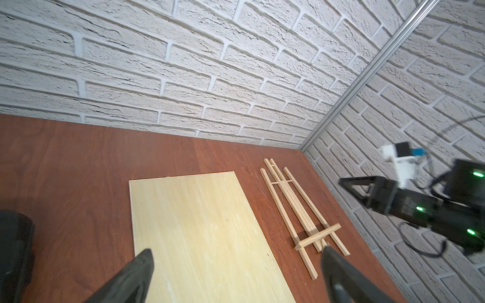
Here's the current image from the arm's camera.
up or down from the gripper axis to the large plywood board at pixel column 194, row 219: down
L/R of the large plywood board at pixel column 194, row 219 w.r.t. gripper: left
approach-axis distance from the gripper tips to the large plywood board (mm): 242
